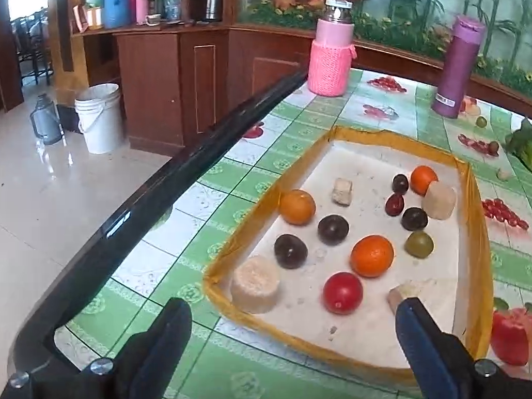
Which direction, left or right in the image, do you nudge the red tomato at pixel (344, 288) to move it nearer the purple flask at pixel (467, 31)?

Right

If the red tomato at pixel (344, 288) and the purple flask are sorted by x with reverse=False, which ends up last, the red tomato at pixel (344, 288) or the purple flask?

The purple flask

